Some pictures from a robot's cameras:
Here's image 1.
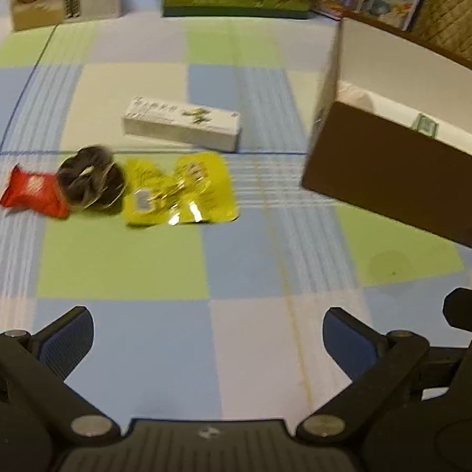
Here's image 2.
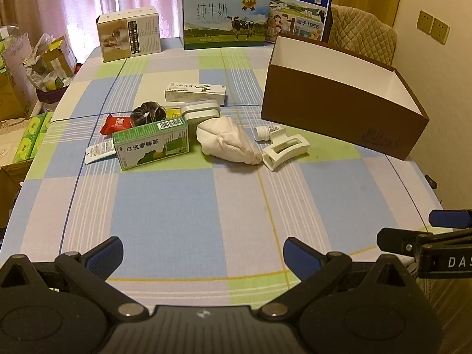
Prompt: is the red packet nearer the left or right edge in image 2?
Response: Left.

